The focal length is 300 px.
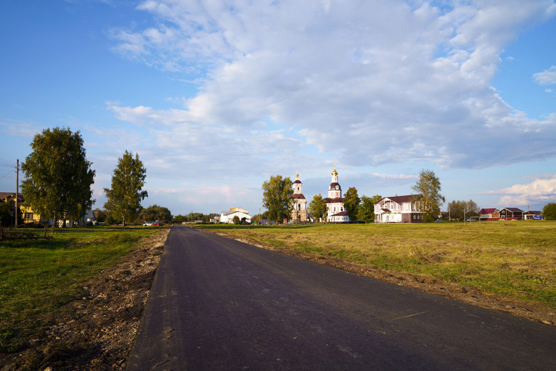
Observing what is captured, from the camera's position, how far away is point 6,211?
5109 centimetres

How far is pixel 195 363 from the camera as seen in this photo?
4.11 meters

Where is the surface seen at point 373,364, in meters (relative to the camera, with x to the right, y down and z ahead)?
(1.28, 2.40, 4.04)

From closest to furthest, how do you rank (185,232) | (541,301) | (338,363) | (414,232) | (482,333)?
(338,363) → (482,333) → (541,301) → (414,232) → (185,232)

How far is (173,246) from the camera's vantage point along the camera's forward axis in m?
22.7

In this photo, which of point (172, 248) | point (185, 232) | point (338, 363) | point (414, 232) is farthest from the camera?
point (185, 232)

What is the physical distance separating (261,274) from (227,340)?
6.12 m

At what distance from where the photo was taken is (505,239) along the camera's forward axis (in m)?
27.2

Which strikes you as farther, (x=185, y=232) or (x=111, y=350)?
(x=185, y=232)

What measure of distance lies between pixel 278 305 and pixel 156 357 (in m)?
3.15

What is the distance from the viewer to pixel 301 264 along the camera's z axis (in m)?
13.6

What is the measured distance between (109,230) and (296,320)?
157 ft

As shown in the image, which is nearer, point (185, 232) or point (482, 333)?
point (482, 333)

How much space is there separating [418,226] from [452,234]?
28.5 metres

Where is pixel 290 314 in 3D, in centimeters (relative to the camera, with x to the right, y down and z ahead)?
(26, 268, 627)

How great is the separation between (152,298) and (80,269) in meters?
7.17

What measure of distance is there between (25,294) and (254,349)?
7.73 metres

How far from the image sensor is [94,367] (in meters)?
4.17

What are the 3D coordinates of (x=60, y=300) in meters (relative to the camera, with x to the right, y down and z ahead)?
(-5.61, 2.97, 7.80)

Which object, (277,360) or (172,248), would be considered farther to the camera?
(172,248)

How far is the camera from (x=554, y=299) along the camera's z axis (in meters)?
7.85

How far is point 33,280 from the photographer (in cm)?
1034

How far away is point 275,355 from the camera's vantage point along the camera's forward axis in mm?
4344
